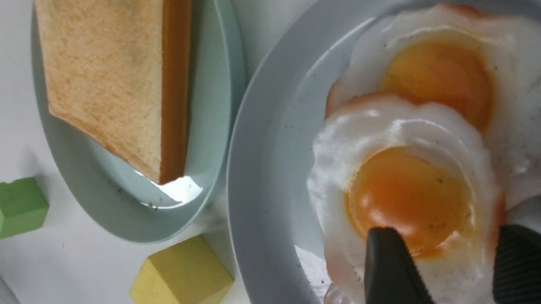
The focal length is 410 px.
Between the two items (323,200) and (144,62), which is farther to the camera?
(144,62)

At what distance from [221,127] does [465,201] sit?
125 millimetres

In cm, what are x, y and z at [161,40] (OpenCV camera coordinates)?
(-5.1, -5.2, 19.6)

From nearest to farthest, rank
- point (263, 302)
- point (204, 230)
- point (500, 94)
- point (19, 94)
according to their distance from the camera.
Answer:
1. point (500, 94)
2. point (263, 302)
3. point (204, 230)
4. point (19, 94)

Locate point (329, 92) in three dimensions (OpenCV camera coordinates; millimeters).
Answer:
(24, -24, 165)

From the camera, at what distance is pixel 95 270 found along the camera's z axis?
0.33 meters

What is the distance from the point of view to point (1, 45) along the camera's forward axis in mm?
371

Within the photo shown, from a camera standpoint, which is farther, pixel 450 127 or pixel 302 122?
pixel 302 122

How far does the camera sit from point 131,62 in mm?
215

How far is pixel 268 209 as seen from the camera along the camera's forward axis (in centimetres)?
19.7

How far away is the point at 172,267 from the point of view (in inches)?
8.59

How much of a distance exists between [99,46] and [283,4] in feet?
0.35

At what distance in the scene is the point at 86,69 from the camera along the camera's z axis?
0.24 m

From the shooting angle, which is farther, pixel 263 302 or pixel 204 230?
pixel 204 230

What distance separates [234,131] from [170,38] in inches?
2.24

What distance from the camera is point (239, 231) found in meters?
0.19

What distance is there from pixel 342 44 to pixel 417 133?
4.8 centimetres

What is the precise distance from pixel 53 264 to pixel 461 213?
370 mm

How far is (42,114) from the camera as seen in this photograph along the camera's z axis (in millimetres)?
298

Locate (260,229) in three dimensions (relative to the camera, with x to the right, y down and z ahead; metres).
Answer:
(-0.005, 0.037, 0.198)

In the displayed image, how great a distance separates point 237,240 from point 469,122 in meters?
0.11

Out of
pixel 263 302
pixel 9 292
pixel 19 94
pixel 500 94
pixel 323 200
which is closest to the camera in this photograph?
pixel 500 94

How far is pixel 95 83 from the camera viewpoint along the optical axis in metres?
0.24
